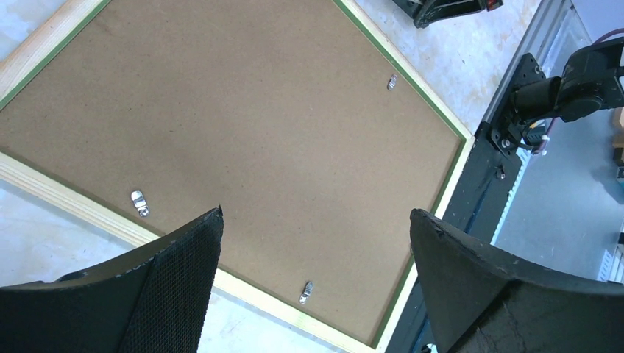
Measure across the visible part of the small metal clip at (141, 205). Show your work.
Physical size ≈ 2.2 cm
Edge pixels: (134, 191), (146, 215)
Size in pixels = √((146 − 134)² + (215 − 191)²) = 27 px
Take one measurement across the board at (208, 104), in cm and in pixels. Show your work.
Physical size ≈ 38.3 cm
Edge pixels: (74, 39), (414, 206)
Size in pixels = √((414 − 74)² + (206 − 39)²) = 379 px
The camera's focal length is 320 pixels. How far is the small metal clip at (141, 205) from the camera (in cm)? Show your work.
Distance = focal length × physical size ÷ size in pixels = 320 × 2.2 ÷ 27 = 26.1 cm
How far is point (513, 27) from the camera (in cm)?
55.0
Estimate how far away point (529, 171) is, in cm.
55.2
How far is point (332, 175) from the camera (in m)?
0.352
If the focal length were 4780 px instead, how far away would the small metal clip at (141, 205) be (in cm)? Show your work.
Distance = focal length × physical size ÷ size in pixels = 4780 × 2.2 ÷ 27 = 389.5 cm
